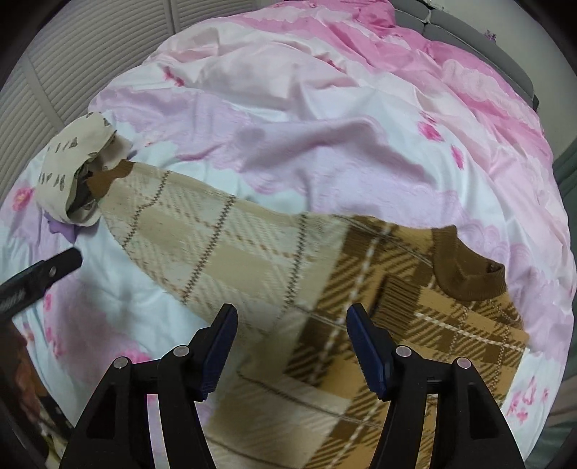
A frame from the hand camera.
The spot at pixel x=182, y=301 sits 20.9 cm from the camera.
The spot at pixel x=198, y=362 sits 7.0 cm from the camera.
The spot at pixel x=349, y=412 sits 18.6 cm from the camera.
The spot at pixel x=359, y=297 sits 20.6 cm from the camera.
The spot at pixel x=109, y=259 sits 22.6 cm from the camera.
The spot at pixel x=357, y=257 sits 20.3 cm from the camera.
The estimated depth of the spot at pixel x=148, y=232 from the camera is 21.7 cm.
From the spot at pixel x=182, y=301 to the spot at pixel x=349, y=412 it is 21.5 cm.
